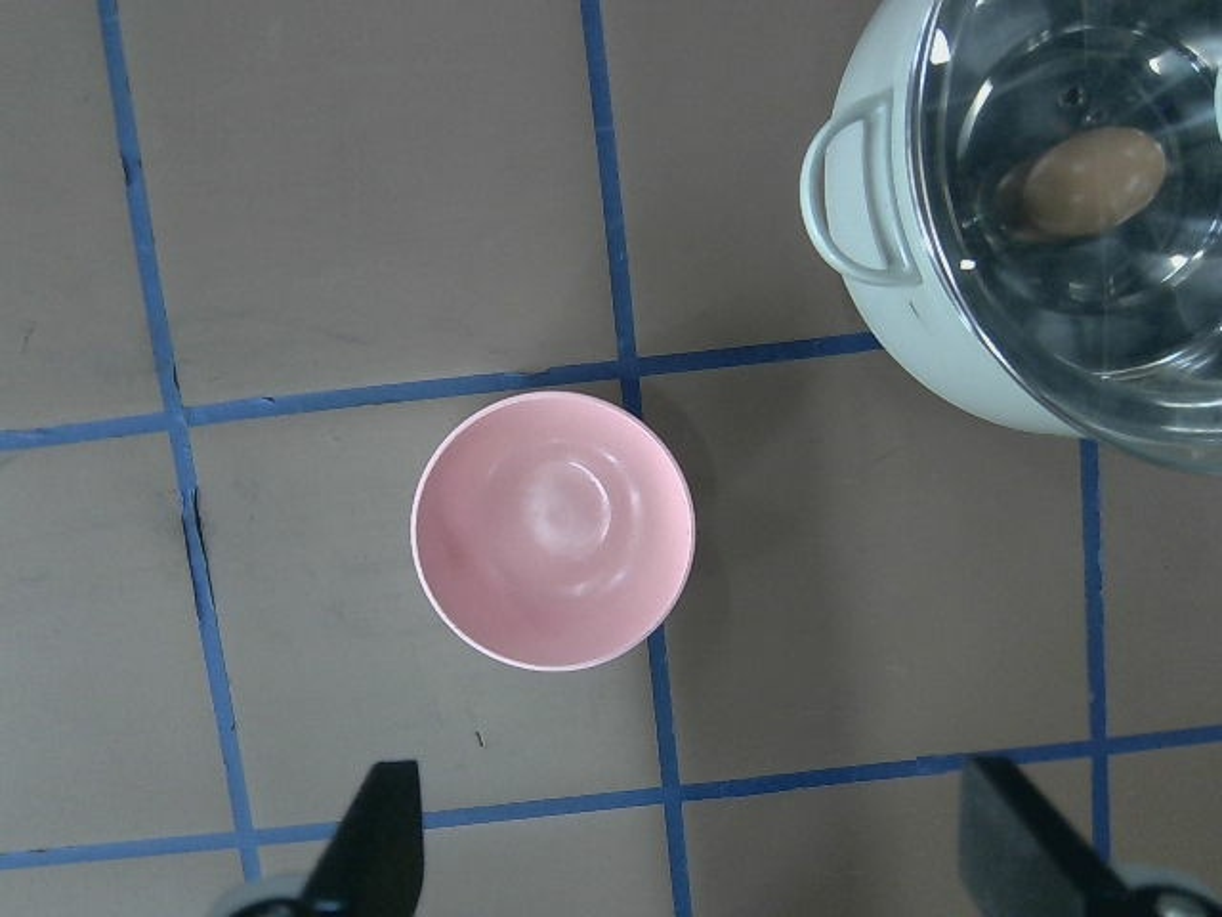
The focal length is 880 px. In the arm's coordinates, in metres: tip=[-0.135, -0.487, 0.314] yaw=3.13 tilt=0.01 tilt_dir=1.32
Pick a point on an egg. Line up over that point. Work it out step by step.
Egg: pixel (1100, 176)
Going straight down, the gripper lands at: (642, 510)
Offset right in the picture ~ 0.196 m
Offset up in the picture ~ 0.151 m
Picture right, in the arm's axes = (cos(yaw), sin(yaw)) = (cos(3.13), sin(3.13)) = (-1.000, 0.012)
Picture up, in the arm's axes = (-sin(yaw), cos(yaw)) = (-0.012, -1.000)
Move = offset right * picture right + offset up * picture up = 0.196 * (-1.000, 0.012) + 0.151 * (-0.012, -1.000) = (-0.198, -0.149) m
Goal = tip + move = (-0.135, -0.487) + (-0.198, -0.149) = (-0.333, -0.636) m
Length of the move = sqrt((-0.198)**2 + (-0.149)**2) = 0.248 m
Already lined up (within 0.02 m)? 0.248 >= 0.02, so no
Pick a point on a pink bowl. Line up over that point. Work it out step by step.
Pink bowl: pixel (554, 520)
Going straight down, the gripper lands at: (642, 510)
Offset right in the picture ~ -0.045 m
Offset up in the picture ~ -0.008 m
Picture right, in the arm's axes = (cos(yaw), sin(yaw)) = (cos(3.13), sin(3.13)) = (-1.000, 0.012)
Picture up, in the arm's axes = (-sin(yaw), cos(yaw)) = (-0.012, -1.000)
Move = offset right * picture right + offset up * picture up = -0.045 * (-1.000, 0.012) + (-0.008) * (-0.012, -1.000) = (0.045, 0.007) m
Goal = tip + move = (-0.135, -0.487) + (0.045, 0.007) = (-0.090, -0.480) m
Length of the move = sqrt(0.045**2 + 0.007**2) = 0.046 m
Already lined up (within 0.02 m)? 0.046 >= 0.02, so no
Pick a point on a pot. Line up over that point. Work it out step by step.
Pot: pixel (936, 234)
Going straight down, the gripper lands at: (642, 510)
Offset right in the picture ~ 0.106 m
Offset up in the picture ~ 0.120 m
Picture right, in the arm's axes = (cos(yaw), sin(yaw)) = (cos(3.13), sin(3.13)) = (-1.000, 0.012)
Picture up, in the arm's axes = (-sin(yaw), cos(yaw)) = (-0.012, -1.000)
Move = offset right * picture right + offset up * picture up = 0.106 * (-1.000, 0.012) + 0.120 * (-0.012, -1.000) = (-0.107, -0.119) m
Goal = tip + move = (-0.135, -0.487) + (-0.107, -0.119) = (-0.242, -0.606) m
Length of the move = sqrt((-0.107)**2 + (-0.119)**2) = 0.160 m
Already lined up (within 0.02 m)? 0.160 >= 0.02, so no
